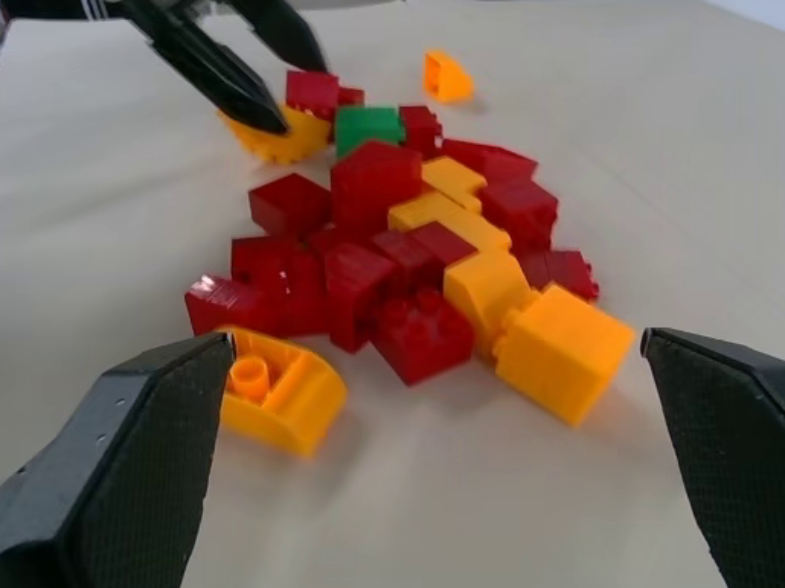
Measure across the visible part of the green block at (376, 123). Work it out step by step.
True size ≈ 3.9 cm
Endpoints: (336, 134), (400, 118)
Size in the image = √((400 - 336)² + (134 - 118)²) = 66 px
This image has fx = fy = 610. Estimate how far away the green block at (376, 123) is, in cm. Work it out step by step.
Distance = focal length · true size / size in the image = 610 · 3.9 / 66 = 36.0 cm
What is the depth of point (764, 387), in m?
0.07
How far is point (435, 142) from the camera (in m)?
0.36
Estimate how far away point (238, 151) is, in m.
0.38
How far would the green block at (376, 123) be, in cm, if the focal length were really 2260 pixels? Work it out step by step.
Distance = focal length · true size / size in the image = 2260 · 3.9 / 66 = 133.5 cm
